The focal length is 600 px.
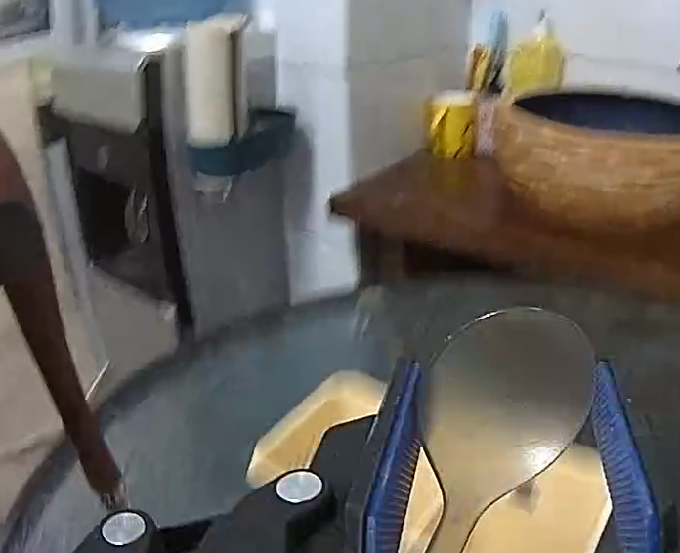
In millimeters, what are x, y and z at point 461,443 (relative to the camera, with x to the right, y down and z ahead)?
(24, 35, 120)

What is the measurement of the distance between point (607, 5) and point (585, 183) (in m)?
0.498

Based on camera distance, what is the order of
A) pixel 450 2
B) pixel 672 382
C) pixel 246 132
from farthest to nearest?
pixel 450 2
pixel 246 132
pixel 672 382

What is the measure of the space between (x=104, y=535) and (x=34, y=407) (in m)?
1.253

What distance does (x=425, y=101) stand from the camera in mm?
1105

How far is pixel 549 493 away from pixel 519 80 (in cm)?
97.5

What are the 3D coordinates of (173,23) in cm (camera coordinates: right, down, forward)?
(-29.1, -39.2, 89.6)

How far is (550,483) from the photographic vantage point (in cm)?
24.1

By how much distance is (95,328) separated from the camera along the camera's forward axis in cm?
123.2

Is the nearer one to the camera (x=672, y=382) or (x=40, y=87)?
(x=672, y=382)

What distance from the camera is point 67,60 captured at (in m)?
0.929

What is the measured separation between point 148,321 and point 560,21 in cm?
96.1

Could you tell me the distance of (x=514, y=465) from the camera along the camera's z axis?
11.3 centimetres

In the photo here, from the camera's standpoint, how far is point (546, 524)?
0.247 meters

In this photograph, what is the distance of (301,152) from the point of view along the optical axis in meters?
1.051

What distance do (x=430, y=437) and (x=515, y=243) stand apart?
0.683m

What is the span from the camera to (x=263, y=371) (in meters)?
0.571

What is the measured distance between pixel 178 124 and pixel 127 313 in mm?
408

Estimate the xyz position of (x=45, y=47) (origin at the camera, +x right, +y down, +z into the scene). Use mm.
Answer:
(-596, -405, 1002)

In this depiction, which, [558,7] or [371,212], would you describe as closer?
[371,212]

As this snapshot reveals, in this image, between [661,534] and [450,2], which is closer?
[661,534]

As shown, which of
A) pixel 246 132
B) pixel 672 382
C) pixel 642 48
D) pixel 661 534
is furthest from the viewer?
pixel 642 48

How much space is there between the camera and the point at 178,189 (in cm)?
91.9
